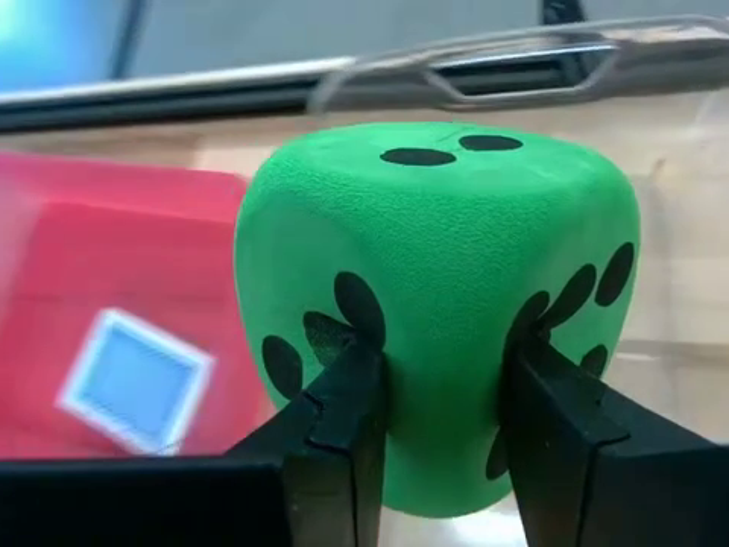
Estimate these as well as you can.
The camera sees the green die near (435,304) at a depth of 8.4 centimeters.
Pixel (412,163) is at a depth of 10.1 centimeters.
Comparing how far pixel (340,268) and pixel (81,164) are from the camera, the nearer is pixel (340,268).
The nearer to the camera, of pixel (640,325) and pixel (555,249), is pixel (555,249).
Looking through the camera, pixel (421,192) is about 8.8 centimeters away.
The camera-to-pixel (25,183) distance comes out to 37.6 centimeters.
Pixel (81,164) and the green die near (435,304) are 32.4 centimeters apart.
